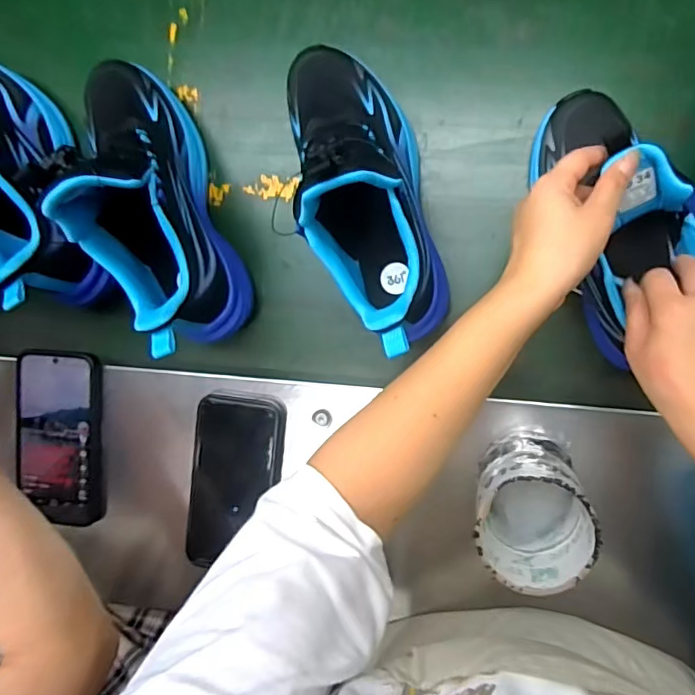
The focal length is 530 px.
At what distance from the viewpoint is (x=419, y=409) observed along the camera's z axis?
0.304 metres

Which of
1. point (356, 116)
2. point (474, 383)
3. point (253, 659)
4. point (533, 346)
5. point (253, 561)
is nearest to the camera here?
point (253, 659)

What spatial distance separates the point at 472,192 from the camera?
1.563ft

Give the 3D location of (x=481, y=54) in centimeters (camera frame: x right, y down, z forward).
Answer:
(12.2, -26.1, 46.2)

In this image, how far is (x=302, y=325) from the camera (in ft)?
1.739

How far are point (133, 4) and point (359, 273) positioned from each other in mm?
347

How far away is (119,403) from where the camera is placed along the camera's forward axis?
650mm

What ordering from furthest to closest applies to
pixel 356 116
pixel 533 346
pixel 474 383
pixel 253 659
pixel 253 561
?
pixel 533 346 → pixel 356 116 → pixel 474 383 → pixel 253 561 → pixel 253 659

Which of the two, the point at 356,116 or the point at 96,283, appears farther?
the point at 96,283

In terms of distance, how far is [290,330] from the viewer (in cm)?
53.3

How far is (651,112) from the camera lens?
1.405 ft

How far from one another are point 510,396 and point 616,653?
23.7 cm

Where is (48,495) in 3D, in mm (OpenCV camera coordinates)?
(-286, 146, 573)

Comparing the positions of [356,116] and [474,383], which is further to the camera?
[356,116]

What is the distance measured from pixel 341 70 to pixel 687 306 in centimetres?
32.7

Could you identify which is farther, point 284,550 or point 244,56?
point 244,56

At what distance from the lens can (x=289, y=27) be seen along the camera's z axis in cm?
50.8

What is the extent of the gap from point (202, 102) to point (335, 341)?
0.261 m

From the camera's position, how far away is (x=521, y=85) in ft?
1.489

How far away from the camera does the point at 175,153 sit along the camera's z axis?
19.18 inches

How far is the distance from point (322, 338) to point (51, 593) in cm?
28.9

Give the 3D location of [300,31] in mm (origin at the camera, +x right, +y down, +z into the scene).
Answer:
(-39, -292, 505)

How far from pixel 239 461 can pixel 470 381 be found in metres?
0.288
